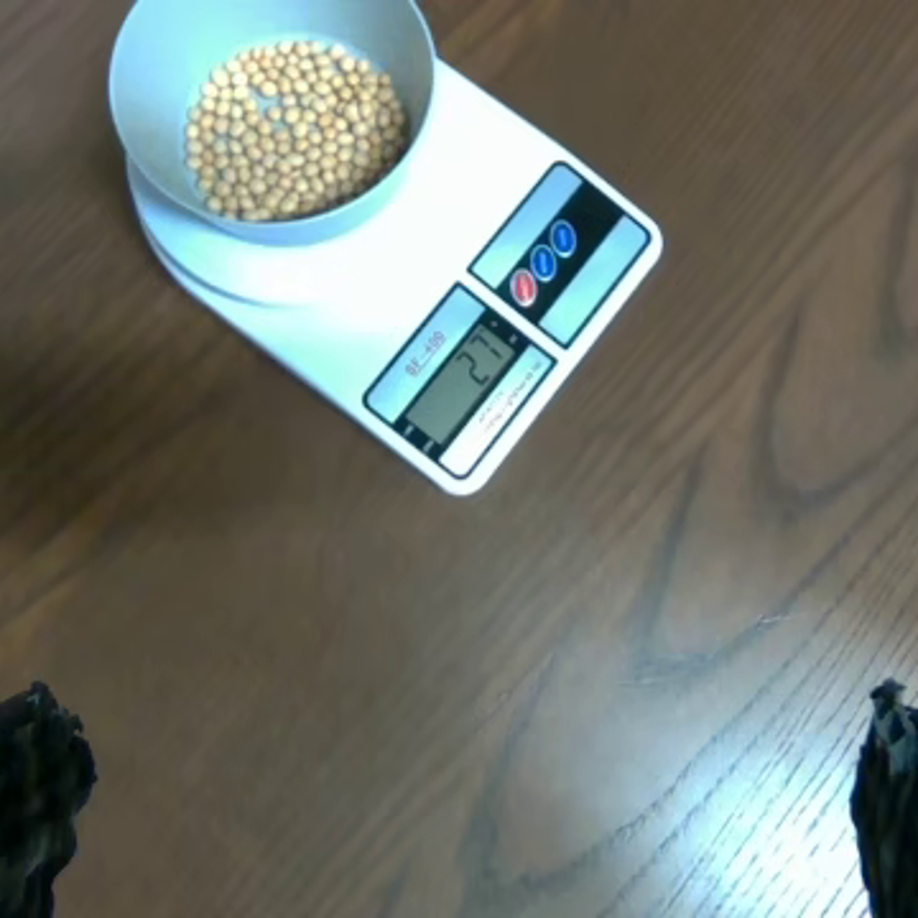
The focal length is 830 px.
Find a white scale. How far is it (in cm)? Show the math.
Location: (434, 314)
Endpoints: (280, 360), (487, 94)
Size in pixels = √((487 − 280)² + (360 − 94)²) = 337 px
Actual size ≈ 15.2 cm
Depth = focal length × actual size / size in pixels = 830 × 15.2 / 337 = 37.4 cm
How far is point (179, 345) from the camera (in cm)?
37.2
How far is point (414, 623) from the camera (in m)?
0.354
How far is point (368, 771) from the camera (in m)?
0.343
